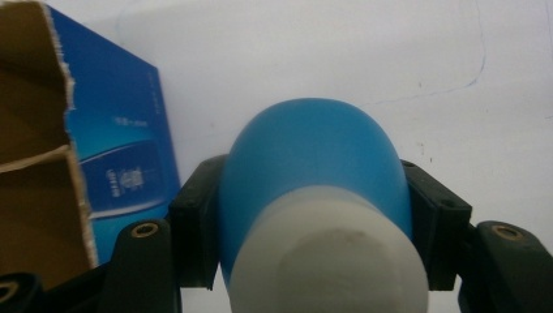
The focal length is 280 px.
**Which is farther away in this picture, the box near x=123, y=150 or the spot at pixel x=467, y=67? Use a full sentence.**
Depth comparison of the box near x=123, y=150 and the spot at pixel x=467, y=67: the farther is the spot at pixel x=467, y=67.

**Please report the distance between the lens and the spot at pixel x=404, y=55. Use a full sentence.**
In camera coordinates, the spot at pixel x=404, y=55 has a depth of 0.32 m.

**i need the depth for the spot at pixel x=154, y=74
Use a full sentence.**
The distance between the lens and the spot at pixel x=154, y=74 is 0.32 m.

**What distance is the spot at pixel x=194, y=248 from the camera at? Use a full sentence.**
In this image, the depth of the spot at pixel x=194, y=248 is roughly 0.07 m.

**delta depth the spot at pixel x=269, y=20 vs the spot at pixel x=287, y=181? Use a full sentence.**
With the spot at pixel x=287, y=181 set to zero depth, the spot at pixel x=269, y=20 sits at 0.25 m.

